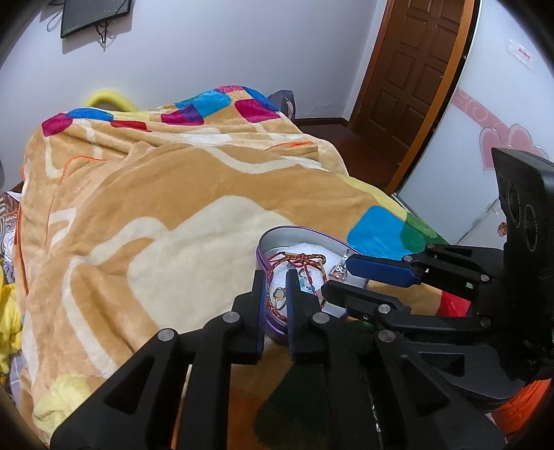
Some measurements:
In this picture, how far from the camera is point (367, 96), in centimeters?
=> 157.7 centimetres
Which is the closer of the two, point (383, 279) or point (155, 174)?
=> point (383, 279)
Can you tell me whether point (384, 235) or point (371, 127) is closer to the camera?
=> point (384, 235)
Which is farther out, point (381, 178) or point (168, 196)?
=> point (381, 178)
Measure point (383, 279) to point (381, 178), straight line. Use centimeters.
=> 152.5 centimetres
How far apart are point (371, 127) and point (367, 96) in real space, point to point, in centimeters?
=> 31.2 centimetres
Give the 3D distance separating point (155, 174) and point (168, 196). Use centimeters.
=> 4.0 centimetres
